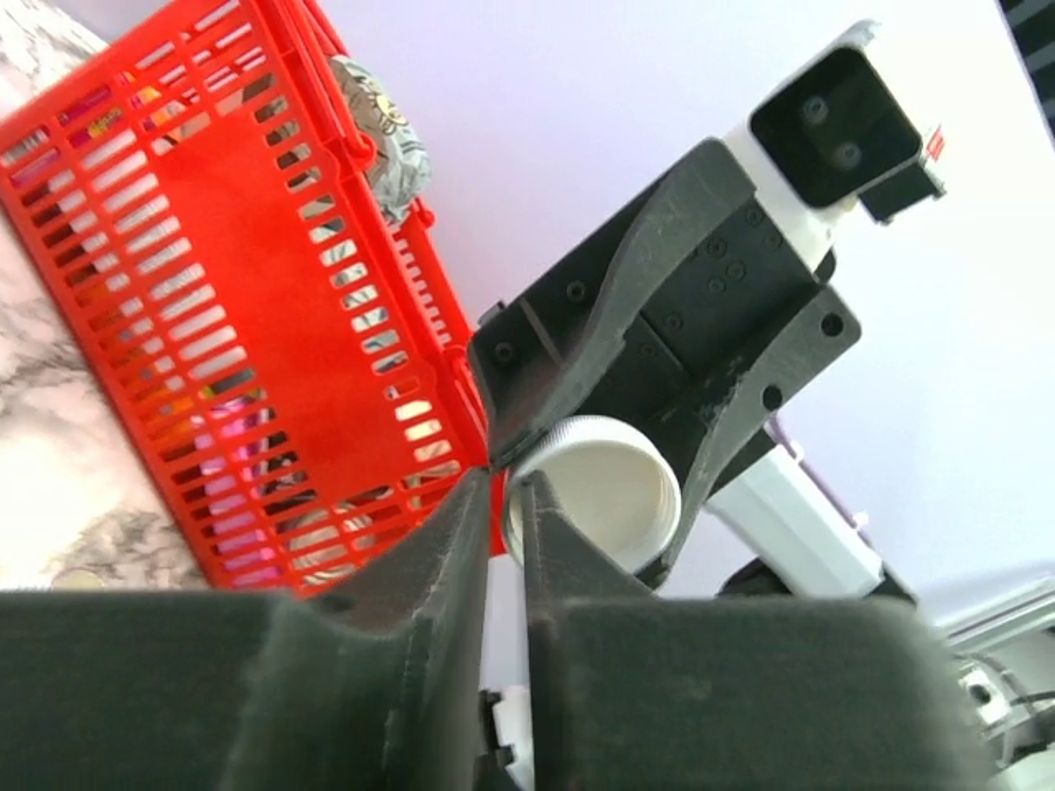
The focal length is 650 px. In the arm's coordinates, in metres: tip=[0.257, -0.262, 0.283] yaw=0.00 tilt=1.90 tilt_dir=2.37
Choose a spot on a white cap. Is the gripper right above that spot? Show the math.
White cap: pixel (617, 490)
Spot straight below the gripper: (504, 484)
Offset right in the picture: about 0.013 m
Offset up in the picture: about 0.006 m
Picture right, in the arm's axes = (cos(yaw), sin(yaw)) = (cos(0.00), sin(0.00)) = (1.000, 0.000)
Picture up, in the arm's axes = (-sin(yaw), cos(yaw)) = (0.000, 1.000)
Move = offset right * picture right + offset up * picture up = 0.013 * (1.000, 0.000) + 0.006 * (0.000, 1.000) = (0.013, 0.006) m
Target = tip + move = (0.257, -0.262) + (0.013, 0.006) = (0.270, -0.256) m
Length of the move = sqrt(0.013^2 + 0.006^2) = 0.014 m
Lined up (within 0.02 m)? 0.014 < 0.02, so yes
